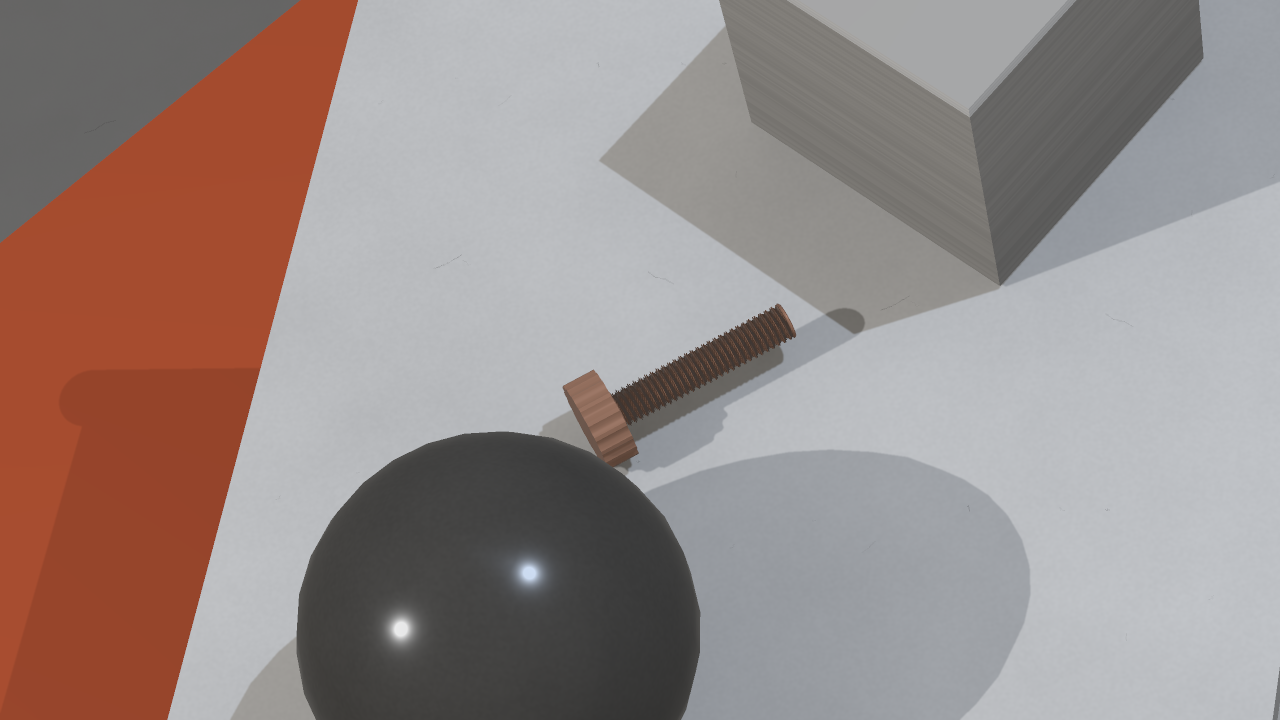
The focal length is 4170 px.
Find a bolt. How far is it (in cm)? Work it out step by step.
Pixel: (667, 383)
Endpoints: (582, 429), (789, 319)
Apparent size = sqrt((789 - 582)^2 + (429 - 319)^2) = 234 px
Actual size ≈ 3.6 cm
Distance = focal length * actual size / apparent size = 4170 * 3.6 / 234 = 64.2 cm
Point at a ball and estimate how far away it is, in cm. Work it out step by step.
Pixel: (498, 592)
Endpoints: (305, 575), (691, 575)
Apparent size = 691 - 305 = 386 px
Actual size ≈ 5.3 cm
Distance = focal length * actual size / apparent size = 4170 * 5.3 / 386 = 57.3 cm
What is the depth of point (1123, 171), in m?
0.638
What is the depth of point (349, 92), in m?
0.668
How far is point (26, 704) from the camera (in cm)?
95.9
